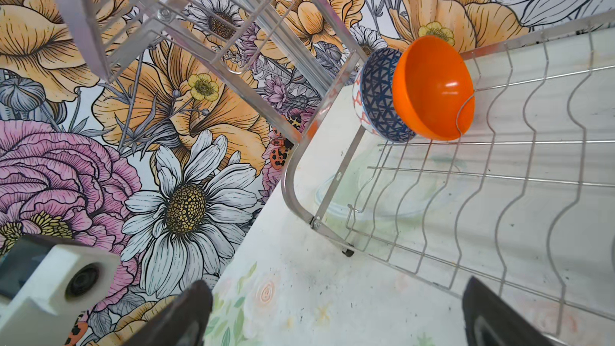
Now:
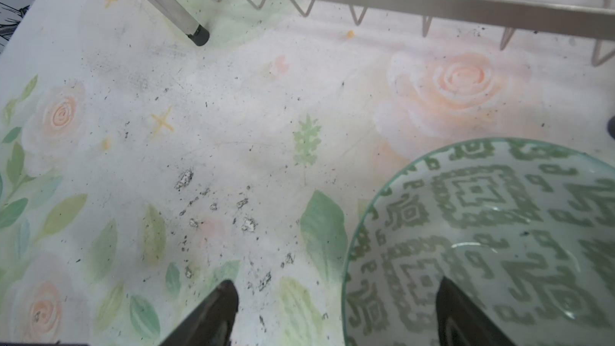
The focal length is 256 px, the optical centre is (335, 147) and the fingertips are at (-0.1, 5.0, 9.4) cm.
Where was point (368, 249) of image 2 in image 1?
out of view
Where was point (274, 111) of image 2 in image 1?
[398, 322]
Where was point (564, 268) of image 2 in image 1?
out of view
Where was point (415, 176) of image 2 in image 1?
out of view
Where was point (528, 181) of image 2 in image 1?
out of view
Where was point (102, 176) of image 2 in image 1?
out of view
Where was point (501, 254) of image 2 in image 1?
out of view
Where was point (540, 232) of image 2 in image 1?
out of view
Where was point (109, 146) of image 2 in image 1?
[290, 325]
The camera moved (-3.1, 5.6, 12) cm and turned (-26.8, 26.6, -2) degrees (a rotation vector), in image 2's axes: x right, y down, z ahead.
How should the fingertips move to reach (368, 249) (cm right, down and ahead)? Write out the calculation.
Same point in image 1: out of view, so can't triangulate
Depth ≈ 11.2 cm
Right of the camera ≈ 1.5 cm
Down from the camera ≈ 4.2 cm
Offset = (right, down, depth) - fingertips = (1.5, 4.2, 11.2) - (-0.1, 5.0, 9.4) = (1.6, -0.8, 1.8) cm
Between the fingers? no
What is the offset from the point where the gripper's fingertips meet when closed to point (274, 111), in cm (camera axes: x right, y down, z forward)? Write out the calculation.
Same point in image 1: (398, 322)
Lens distortion: small, but non-square pixels can throw off triangulation
Depth ≈ 19.7 cm
Right of the camera ≈ -4.7 cm
Down from the camera ≈ -2.6 cm
Offset = (right, down, depth) - fingertips = (-4.7, -2.6, 19.7) - (-0.1, 5.0, 9.4) = (-4.6, -7.6, 10.3) cm
Between the fingers? no
